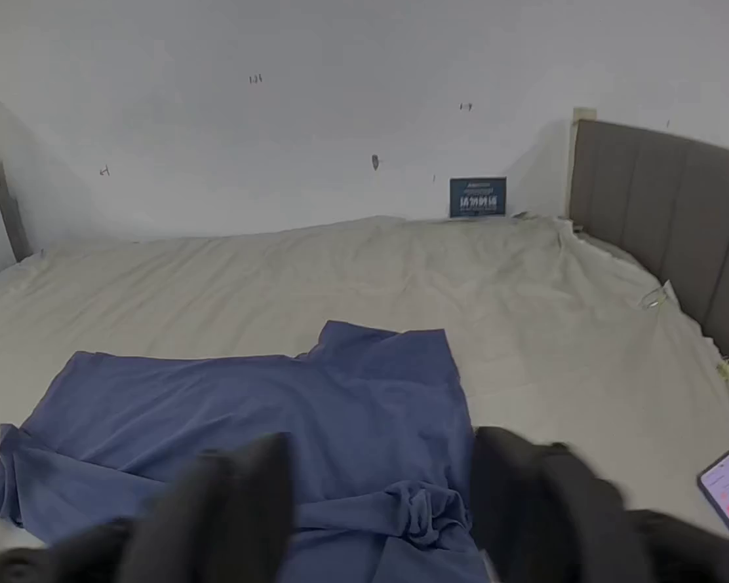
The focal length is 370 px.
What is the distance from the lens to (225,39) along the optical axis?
0.897m

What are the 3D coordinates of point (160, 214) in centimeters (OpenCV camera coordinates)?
(-72.2, -26.1, 117.1)

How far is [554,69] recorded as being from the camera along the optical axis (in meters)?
0.875

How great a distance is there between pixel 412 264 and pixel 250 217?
629 millimetres

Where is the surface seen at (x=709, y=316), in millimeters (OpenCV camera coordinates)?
(534, 49, 411)

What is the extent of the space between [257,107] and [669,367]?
3.813 feet

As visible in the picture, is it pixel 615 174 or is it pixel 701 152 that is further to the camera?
pixel 615 174

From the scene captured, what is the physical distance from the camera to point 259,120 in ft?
3.333

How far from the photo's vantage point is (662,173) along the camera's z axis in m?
0.519

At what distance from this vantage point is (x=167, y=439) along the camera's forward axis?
398 millimetres

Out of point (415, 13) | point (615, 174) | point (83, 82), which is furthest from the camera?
point (83, 82)

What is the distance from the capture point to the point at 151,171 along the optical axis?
1.102 meters

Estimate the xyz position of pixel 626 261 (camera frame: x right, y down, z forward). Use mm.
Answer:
(520, -55, 618)

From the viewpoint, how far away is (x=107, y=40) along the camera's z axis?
2.884 feet

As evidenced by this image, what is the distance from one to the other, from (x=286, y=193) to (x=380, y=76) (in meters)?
0.456

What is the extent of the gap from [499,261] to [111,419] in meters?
0.759

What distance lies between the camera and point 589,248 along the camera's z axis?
72.5 cm

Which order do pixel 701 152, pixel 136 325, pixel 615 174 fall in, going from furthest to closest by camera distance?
pixel 615 174, pixel 136 325, pixel 701 152

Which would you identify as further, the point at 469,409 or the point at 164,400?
the point at 164,400

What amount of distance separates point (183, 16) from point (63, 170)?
0.770m

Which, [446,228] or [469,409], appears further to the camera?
[446,228]

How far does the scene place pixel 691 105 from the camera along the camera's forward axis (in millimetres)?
841

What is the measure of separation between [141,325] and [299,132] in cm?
70.2
